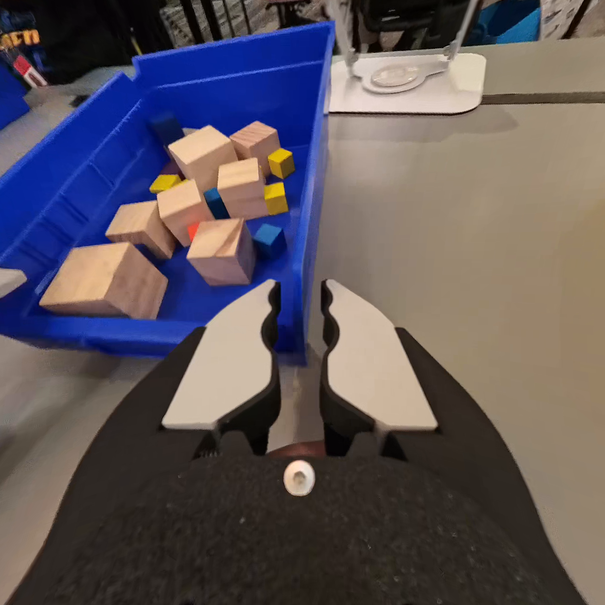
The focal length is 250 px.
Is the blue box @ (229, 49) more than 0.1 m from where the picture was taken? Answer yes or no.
Yes.
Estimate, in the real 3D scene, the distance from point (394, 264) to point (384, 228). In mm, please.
41 mm.
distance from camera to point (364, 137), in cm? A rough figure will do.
31 cm.
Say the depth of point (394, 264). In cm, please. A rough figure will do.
21 cm.
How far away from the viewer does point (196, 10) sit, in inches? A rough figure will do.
104 in.
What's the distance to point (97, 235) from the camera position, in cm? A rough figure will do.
23 cm.
